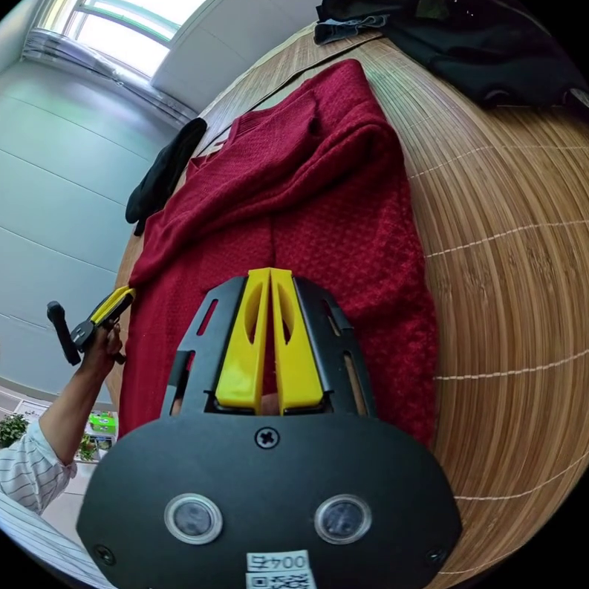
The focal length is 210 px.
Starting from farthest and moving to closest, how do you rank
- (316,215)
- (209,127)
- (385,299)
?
1. (209,127)
2. (316,215)
3. (385,299)

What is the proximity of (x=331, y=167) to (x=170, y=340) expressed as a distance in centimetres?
28.2

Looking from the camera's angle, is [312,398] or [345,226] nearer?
[312,398]

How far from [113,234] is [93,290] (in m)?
0.501

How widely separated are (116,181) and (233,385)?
7.278ft

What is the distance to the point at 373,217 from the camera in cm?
13.7

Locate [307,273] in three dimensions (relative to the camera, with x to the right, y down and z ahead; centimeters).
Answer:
(1.0, -1.6, 15.8)

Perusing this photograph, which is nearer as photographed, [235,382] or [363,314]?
[235,382]

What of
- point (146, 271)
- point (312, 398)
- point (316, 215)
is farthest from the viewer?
point (146, 271)

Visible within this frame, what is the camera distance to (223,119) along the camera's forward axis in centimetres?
52.1

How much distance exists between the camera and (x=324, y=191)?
0.164m

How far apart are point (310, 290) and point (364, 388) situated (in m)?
0.054

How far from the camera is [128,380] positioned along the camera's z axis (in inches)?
14.10

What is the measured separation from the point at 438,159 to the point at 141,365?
1.689 feet

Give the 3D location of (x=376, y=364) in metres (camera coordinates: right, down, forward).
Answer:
(0.050, 0.042, 0.118)

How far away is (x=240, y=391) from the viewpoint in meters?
0.063

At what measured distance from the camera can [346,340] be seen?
8.2cm

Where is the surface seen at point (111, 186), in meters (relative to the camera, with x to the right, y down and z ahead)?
(-1.609, -0.948, 1.202)

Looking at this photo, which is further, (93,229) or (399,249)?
(93,229)

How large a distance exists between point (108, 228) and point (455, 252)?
6.749ft

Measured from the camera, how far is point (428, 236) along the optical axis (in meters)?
0.124

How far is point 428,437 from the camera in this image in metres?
0.088

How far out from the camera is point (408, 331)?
113 mm
